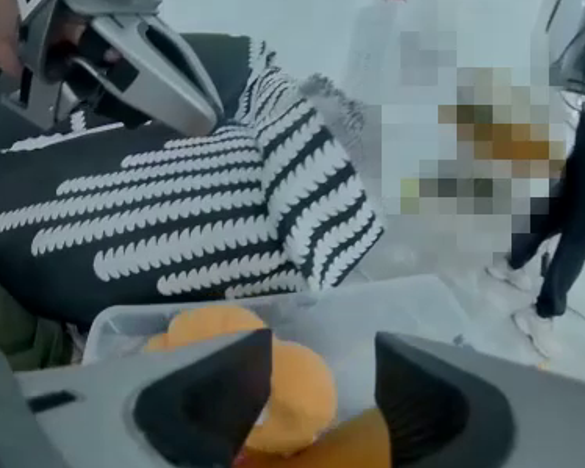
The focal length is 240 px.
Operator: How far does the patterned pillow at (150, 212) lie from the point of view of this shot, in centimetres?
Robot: About 36.0 centimetres.
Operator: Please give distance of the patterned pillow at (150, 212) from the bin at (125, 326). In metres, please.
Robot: About 0.187 metres.
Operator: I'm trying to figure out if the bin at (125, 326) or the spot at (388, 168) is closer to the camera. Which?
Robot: The bin at (125, 326).
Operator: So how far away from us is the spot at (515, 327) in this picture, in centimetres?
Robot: About 63.8 centimetres.
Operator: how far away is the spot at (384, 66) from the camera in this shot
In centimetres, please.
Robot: About 60.2 centimetres.
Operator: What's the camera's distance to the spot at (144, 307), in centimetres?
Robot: About 33.3 centimetres.
